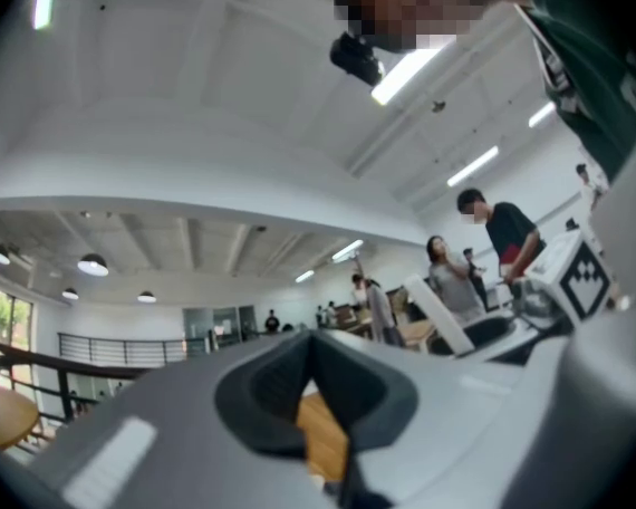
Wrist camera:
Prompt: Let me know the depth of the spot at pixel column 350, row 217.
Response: 224.4 cm.

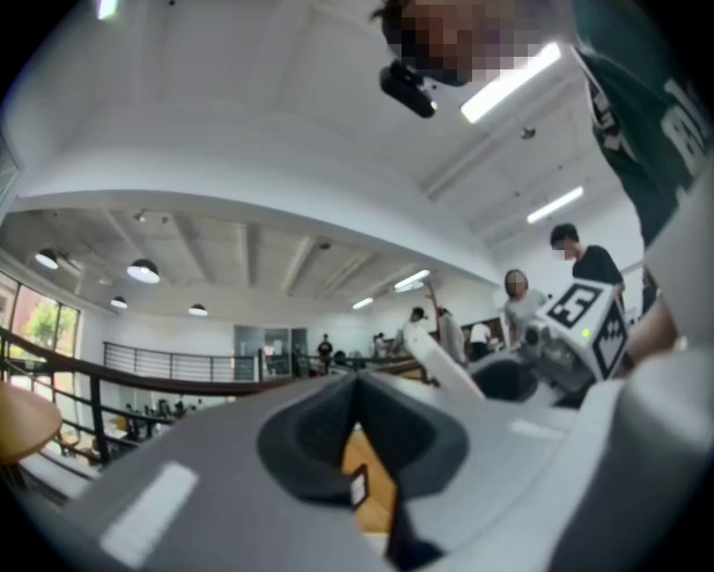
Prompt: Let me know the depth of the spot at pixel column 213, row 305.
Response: 496.4 cm.

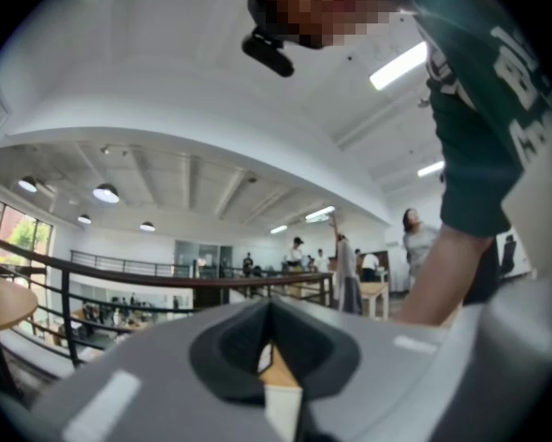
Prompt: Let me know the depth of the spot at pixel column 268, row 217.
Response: 670.8 cm.

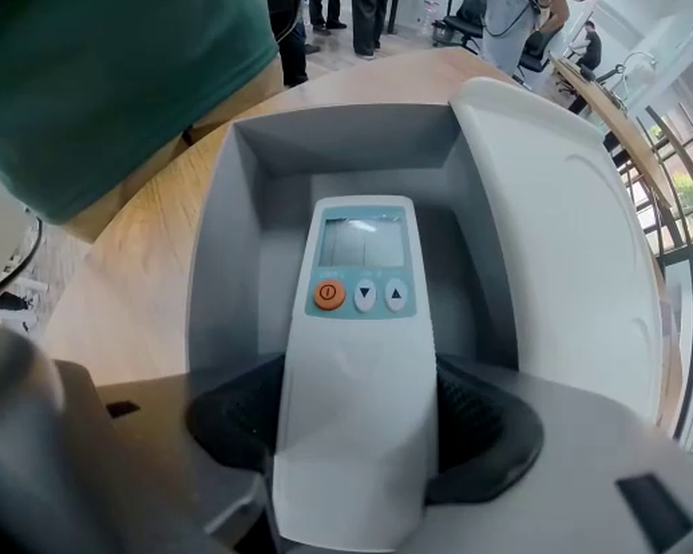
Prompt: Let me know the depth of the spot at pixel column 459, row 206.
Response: 12.0 cm.

